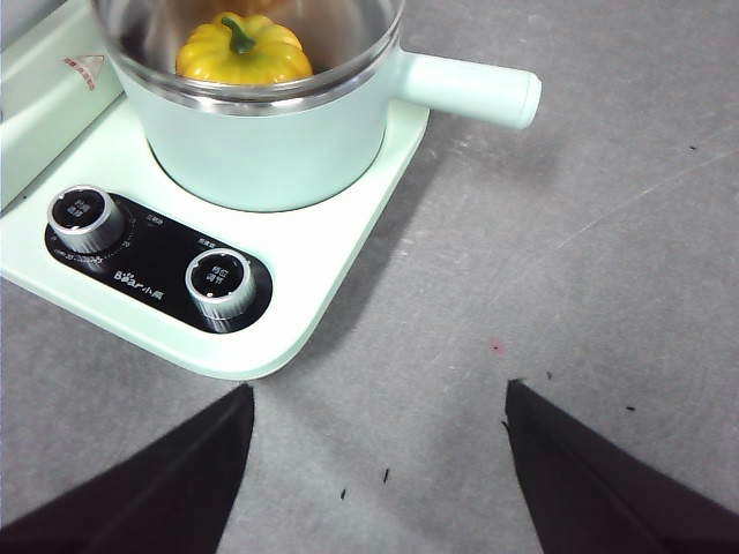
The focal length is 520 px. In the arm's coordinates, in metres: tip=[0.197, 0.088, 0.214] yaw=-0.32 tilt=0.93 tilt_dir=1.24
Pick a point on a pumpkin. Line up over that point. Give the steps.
Pumpkin: at (244, 52)
Spot straight below the gripper: (370, 517)
Gap right in the image ≈ -0.077 m
Gap up in the image ≈ 0.227 m
Image right, in the arm's axes = (cos(yaw), sin(yaw)) = (cos(-0.32), sin(-0.32)) = (0.949, -0.315)
Image up, in the arm's axes = (-sin(yaw), cos(yaw)) = (0.315, 0.949)
Move = gap right × image right + gap up × image up = -0.077 × (0.949, -0.315) + 0.227 × (0.315, 0.949) = (-0.002, 0.240) m
Goal = tip + move = (0.197, 0.088) + (-0.002, 0.240) = (0.195, 0.328) m
Length of the move = √((-0.002)² + 0.240²) = 0.240 m
Lined up already (within 0.02 m)? 0.240 ≥ 0.02, so no
